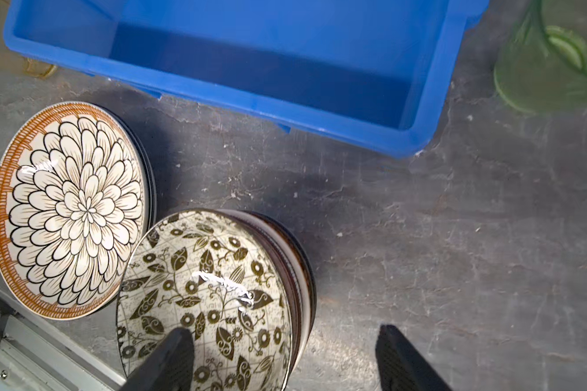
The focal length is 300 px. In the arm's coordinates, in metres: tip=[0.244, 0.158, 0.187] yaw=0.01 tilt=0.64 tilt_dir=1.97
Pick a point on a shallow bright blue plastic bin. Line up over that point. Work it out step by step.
Shallow bright blue plastic bin: pixel (299, 27)
Going straight down, the gripper lands at: (337, 263)
Offset right in the image ≈ -0.029 m
Offset up in the image ≈ 0.208 m
Image right, in the arm's axes = (cos(yaw), sin(yaw)) = (cos(0.01), sin(0.01)) = (1.000, 0.010)
Image up, in the arm's axes = (-sin(yaw), cos(yaw)) = (-0.010, 1.000)
Move = offset right * image right + offset up * image up = -0.029 * (1.000, 0.010) + 0.208 * (-0.010, 1.000) = (-0.031, 0.208) m
New position = tip + move = (0.244, 0.158) + (-0.031, 0.208) = (0.213, 0.366) m
Length of the move = sqrt((-0.031)^2 + 0.208^2) = 0.210 m
Lined up to begin with (within 0.02 m)? 0.210 >= 0.02, so no
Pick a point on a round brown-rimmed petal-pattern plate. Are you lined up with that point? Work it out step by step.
Round brown-rimmed petal-pattern plate: pixel (73, 197)
Going straight down, the gripper lands at: (337, 263)
Offset right in the image ≈ -0.290 m
Offset up in the image ≈ 0.061 m
Image right, in the arm's axes = (cos(yaw), sin(yaw)) = (cos(0.01), sin(0.01)) = (1.000, 0.010)
Image up, in the arm's axes = (-sin(yaw), cos(yaw)) = (-0.010, 1.000)
Move = offset right * image right + offset up * image up = -0.290 * (1.000, 0.010) + 0.061 * (-0.010, 1.000) = (-0.291, 0.058) m
New position = tip + move = (0.244, 0.158) + (-0.291, 0.058) = (-0.047, 0.216) m
Length of the move = sqrt((-0.291)^2 + 0.058^2) = 0.297 m
Lined up (within 0.02 m)? 0.297 >= 0.02, so no
